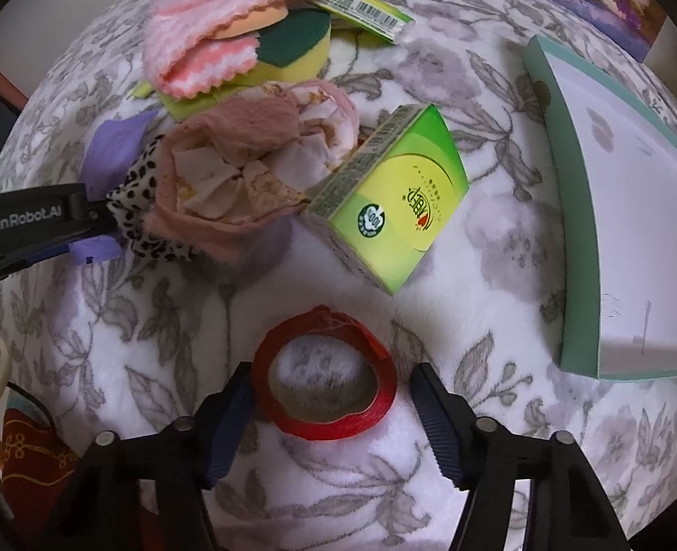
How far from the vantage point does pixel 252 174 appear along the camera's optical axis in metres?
0.10

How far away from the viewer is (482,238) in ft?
0.41

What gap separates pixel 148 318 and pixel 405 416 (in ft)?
0.45

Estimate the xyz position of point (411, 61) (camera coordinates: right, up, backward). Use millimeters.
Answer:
(48, 139, -146)

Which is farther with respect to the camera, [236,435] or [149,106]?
[149,106]

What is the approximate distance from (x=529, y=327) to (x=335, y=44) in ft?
0.69

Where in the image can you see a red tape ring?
[324,378]

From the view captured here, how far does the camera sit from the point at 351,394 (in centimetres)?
11.6

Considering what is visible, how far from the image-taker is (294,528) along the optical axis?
10.4 centimetres

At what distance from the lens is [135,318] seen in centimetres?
12.9

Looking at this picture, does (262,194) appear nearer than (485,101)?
Yes

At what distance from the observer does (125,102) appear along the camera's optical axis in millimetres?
159

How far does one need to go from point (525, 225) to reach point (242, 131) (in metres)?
0.14

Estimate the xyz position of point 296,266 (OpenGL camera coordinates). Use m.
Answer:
(-0.019, 0.004, -0.128)

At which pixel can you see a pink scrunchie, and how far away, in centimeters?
[242, 166], 9.8 centimeters

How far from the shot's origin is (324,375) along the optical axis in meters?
0.12

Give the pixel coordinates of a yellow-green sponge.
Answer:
(299, 48)

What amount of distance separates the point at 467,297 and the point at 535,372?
56 mm

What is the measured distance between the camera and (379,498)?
0.11m

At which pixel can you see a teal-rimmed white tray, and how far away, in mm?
[562, 194], 124 mm

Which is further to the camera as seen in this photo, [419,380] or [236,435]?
[419,380]

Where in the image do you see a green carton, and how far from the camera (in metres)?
[397,208], 0.093 metres
